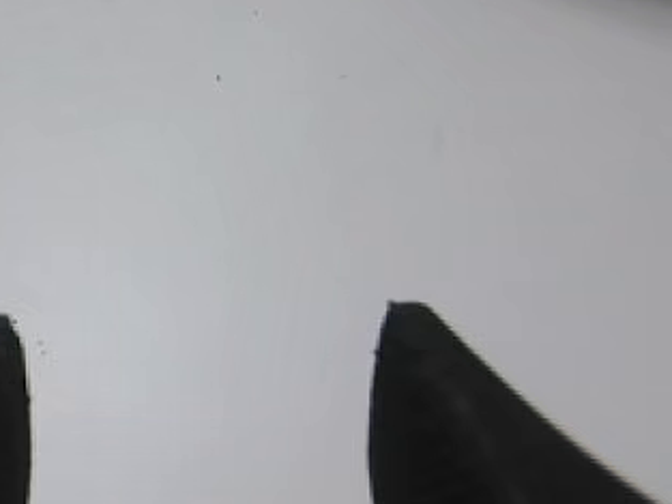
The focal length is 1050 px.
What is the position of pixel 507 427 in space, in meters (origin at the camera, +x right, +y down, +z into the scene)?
(0.015, 0.015, 0.095)

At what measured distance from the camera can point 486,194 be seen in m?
0.42

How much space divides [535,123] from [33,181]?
0.21 metres

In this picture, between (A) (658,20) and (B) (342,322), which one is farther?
(A) (658,20)

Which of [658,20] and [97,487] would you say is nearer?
[97,487]

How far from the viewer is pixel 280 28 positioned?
1.503ft

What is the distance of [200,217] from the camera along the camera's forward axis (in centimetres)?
39.6

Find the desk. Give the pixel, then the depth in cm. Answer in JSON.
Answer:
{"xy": [235, 106], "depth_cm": 42.9}

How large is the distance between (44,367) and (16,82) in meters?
0.13

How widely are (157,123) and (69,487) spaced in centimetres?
15.2

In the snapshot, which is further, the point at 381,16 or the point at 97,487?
the point at 381,16

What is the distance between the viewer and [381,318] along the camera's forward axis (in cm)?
38.6

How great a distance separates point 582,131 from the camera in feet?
1.48

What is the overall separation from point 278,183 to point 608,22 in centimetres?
18.4

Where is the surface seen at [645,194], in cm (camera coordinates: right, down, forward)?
(12.2, -2.4, 43.8)

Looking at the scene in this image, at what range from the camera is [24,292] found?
1.205ft

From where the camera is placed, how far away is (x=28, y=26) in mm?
435

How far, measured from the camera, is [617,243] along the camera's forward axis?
422mm
